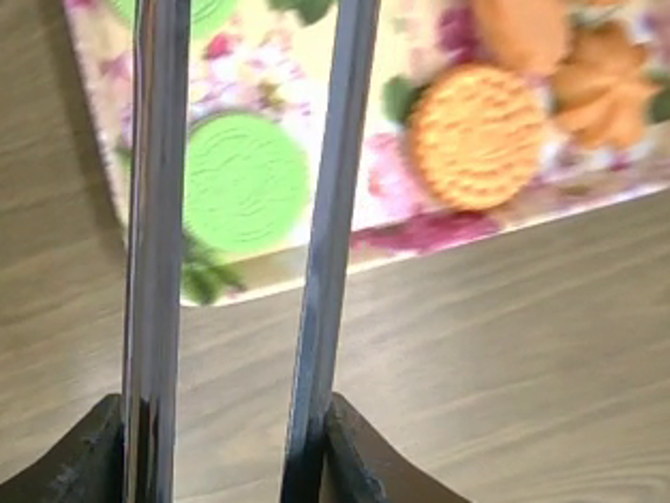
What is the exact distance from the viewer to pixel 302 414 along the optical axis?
0.392ft

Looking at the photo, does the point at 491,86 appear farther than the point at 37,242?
Yes

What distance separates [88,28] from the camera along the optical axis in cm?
24.4

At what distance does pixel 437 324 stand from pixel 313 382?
19.0 centimetres

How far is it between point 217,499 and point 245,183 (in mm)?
110

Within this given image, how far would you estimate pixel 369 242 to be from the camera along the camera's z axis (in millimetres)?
283

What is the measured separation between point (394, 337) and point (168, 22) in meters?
0.194

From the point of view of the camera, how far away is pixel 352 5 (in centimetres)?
12.9

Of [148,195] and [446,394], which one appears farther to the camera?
[446,394]

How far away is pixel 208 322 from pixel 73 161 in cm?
6.8

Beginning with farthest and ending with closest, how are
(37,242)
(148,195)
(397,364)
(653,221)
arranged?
(653,221) → (397,364) → (37,242) → (148,195)

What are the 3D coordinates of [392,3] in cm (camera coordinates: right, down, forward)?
(1.8, -8.1, 28.3)

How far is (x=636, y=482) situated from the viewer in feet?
1.125

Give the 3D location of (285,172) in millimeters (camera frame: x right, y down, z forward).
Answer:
(-16, -25, 270)

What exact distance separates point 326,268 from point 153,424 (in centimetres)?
3.4

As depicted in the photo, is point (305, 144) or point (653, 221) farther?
point (653, 221)

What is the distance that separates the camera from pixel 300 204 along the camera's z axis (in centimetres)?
27.2

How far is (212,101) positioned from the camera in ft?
0.874

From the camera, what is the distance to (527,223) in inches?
11.56

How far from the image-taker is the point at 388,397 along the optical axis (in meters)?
0.301

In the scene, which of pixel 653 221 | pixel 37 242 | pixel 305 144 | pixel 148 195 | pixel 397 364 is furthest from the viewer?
pixel 653 221

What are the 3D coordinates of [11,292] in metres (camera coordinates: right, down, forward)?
(-0.102, 0.012, 0.253)
